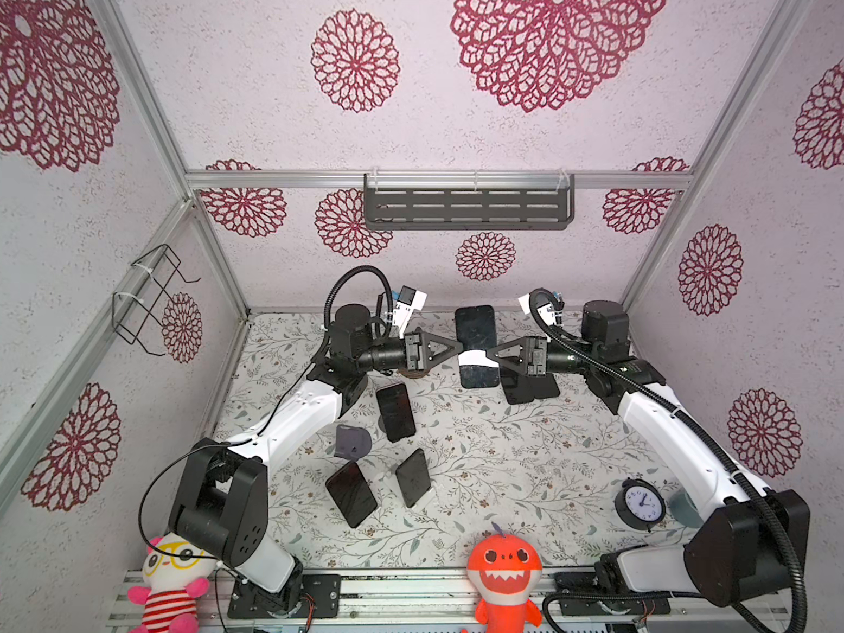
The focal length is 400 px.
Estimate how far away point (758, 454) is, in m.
0.808
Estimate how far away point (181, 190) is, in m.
0.943
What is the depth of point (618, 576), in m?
0.663
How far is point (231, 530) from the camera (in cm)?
44.1
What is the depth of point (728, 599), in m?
0.426
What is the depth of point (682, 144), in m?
0.910
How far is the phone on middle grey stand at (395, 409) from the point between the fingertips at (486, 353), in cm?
28.4
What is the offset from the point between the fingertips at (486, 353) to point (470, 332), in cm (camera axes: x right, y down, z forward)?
-2.8, -3.8, 0.5
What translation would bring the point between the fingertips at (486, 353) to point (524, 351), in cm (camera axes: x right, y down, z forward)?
5.9, -0.3, -3.4
